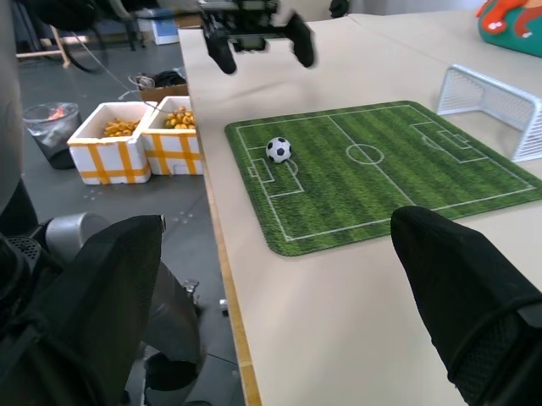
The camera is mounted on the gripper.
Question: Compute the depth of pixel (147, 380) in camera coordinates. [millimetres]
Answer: Its depth is about 583 mm.

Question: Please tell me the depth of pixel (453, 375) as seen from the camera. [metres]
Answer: Looks like 0.072 m.

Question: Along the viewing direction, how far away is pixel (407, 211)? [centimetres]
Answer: 9.2 cm from the camera.

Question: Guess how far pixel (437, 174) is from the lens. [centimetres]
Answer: About 28.5 cm from the camera.

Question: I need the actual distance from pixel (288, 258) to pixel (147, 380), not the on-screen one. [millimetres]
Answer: 511 mm or so.

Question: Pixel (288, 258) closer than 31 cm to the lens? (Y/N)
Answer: Y.

